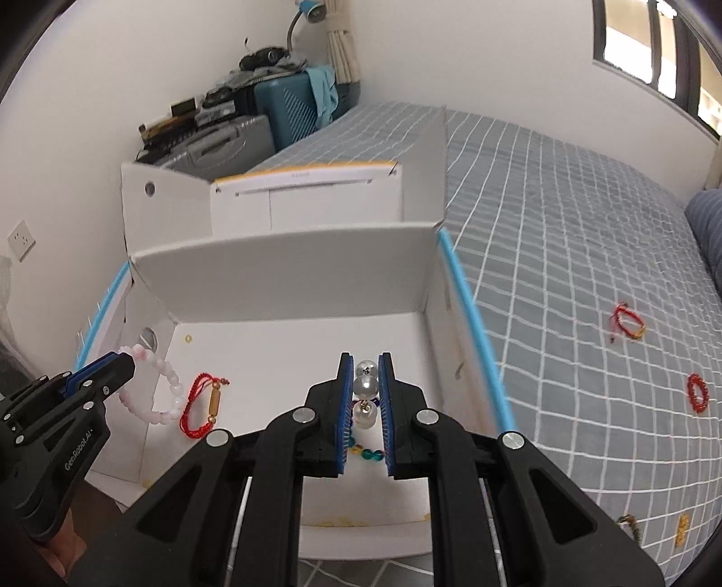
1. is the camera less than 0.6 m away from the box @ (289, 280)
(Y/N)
Y
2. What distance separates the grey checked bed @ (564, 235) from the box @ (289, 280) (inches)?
It's about 20.0 in.
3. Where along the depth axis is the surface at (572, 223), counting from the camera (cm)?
It's roughly 47.1 cm from the lens.
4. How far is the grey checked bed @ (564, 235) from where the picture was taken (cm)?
About 44.0 cm from the camera.
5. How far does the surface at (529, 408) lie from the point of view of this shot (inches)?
I'd say 8.9 in.
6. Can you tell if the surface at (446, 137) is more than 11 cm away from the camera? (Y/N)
Y
